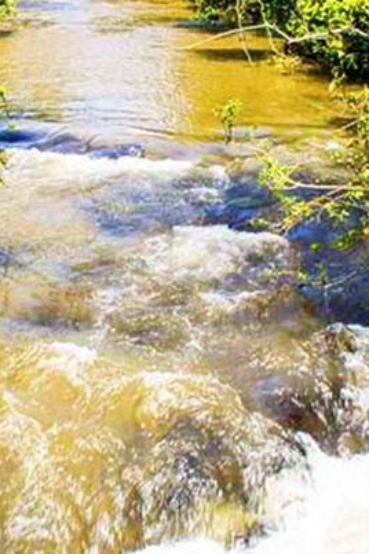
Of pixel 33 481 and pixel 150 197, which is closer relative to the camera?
pixel 33 481

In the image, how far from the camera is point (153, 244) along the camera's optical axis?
7.39 metres

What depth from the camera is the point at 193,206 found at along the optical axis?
27.4 ft

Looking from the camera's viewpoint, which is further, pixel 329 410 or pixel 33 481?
pixel 329 410

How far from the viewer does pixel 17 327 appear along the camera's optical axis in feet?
19.1

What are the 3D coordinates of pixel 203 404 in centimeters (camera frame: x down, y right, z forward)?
(89, 12, 493)

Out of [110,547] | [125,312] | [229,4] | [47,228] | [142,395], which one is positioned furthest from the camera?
[229,4]

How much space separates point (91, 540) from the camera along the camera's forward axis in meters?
4.02

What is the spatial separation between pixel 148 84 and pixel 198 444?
431 inches

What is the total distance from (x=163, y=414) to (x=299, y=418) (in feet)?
3.13

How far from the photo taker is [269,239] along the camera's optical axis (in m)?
7.51

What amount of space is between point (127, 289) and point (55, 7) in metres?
23.5

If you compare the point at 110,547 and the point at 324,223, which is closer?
the point at 110,547

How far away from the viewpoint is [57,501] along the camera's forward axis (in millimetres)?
4172

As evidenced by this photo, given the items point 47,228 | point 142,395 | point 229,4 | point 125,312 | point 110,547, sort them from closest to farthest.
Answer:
point 110,547, point 142,395, point 125,312, point 47,228, point 229,4

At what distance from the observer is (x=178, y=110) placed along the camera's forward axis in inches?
489

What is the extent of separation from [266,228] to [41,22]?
17.3m

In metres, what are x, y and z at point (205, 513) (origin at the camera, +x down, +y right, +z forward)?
(1.41, 0.12, 4.23)

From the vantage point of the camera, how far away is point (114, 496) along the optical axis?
13.9 feet

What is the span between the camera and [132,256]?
23.3ft

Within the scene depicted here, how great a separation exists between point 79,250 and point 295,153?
13.7 ft

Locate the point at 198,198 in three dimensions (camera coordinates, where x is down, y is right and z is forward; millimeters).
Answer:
(-987, 174, 8595)

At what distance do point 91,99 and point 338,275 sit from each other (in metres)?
7.59
